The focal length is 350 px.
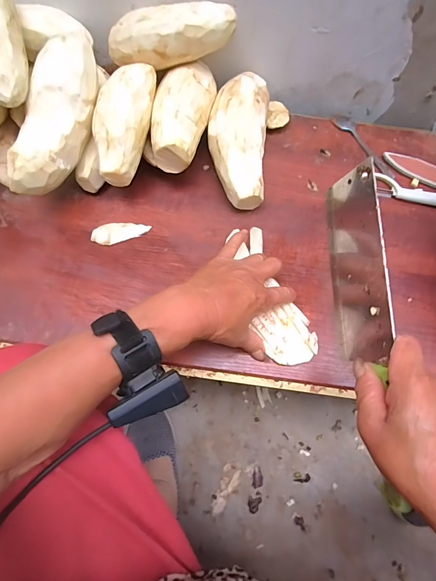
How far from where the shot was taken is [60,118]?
1.299 ft

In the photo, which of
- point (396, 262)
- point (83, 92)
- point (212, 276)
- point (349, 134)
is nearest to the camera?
point (212, 276)

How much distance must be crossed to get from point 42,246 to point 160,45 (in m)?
0.285

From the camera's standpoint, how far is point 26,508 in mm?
291

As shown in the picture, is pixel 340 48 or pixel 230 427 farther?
pixel 230 427

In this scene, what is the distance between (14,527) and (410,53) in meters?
0.676

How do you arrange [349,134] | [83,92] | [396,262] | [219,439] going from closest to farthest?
[83,92] < [396,262] < [349,134] < [219,439]

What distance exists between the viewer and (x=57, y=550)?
11.78 inches

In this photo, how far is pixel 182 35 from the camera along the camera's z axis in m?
0.408

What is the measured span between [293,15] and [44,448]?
533 millimetres

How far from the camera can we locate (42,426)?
0.252 m

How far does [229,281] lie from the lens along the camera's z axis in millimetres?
351

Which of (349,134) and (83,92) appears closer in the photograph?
(83,92)

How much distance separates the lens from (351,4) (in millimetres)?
410

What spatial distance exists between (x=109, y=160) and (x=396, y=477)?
0.413 metres

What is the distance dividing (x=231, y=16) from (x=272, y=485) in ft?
2.274

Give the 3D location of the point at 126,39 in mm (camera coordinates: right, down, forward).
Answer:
(-110, -302, 423)

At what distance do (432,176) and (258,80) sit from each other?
276 mm

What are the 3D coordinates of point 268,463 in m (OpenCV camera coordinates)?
(0.089, 0.304, 0.622)

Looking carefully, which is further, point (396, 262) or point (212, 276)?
point (396, 262)

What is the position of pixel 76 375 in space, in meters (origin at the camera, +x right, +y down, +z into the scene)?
(-0.105, 0.063, 0.266)

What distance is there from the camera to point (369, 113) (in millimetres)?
541

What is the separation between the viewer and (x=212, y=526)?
0.590 meters
